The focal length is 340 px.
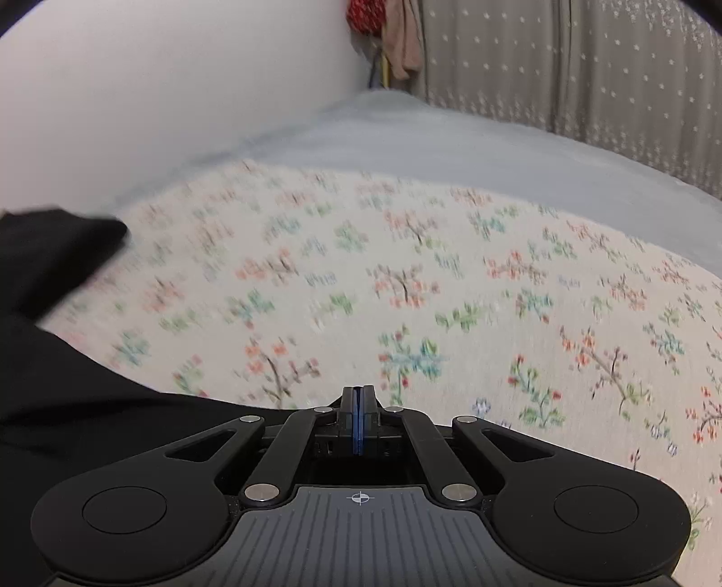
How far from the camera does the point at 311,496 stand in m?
0.06

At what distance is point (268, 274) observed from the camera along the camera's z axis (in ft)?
0.88

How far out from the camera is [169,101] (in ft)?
3.22

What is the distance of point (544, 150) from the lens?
0.61 m

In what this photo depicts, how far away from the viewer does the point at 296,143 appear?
60.6 centimetres

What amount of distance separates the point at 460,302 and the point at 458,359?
53 millimetres

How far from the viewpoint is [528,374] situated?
6.85 inches

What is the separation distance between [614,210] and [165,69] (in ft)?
4.78

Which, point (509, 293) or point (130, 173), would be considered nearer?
point (509, 293)

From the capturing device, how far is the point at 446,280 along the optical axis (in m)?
0.25

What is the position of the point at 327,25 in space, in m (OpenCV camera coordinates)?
(-0.214, -1.644, 1.417)

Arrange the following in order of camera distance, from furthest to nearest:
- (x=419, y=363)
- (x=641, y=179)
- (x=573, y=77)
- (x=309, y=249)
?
(x=573, y=77)
(x=641, y=179)
(x=309, y=249)
(x=419, y=363)

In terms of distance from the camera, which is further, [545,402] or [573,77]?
[573,77]

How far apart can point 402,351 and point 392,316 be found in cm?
3.2

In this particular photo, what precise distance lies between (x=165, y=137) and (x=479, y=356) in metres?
1.42

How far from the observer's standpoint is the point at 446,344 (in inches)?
7.94

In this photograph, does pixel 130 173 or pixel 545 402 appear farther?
pixel 130 173

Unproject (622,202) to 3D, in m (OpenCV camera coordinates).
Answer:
(0.401, -0.168, 0.393)

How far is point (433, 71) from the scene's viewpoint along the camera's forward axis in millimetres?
1698

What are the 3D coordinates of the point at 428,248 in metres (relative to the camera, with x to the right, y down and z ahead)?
(0.054, -0.054, 0.283)

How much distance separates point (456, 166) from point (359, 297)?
0.33 metres

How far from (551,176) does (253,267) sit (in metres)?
0.47

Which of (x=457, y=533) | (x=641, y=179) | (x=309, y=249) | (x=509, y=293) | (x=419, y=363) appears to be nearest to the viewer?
(x=457, y=533)
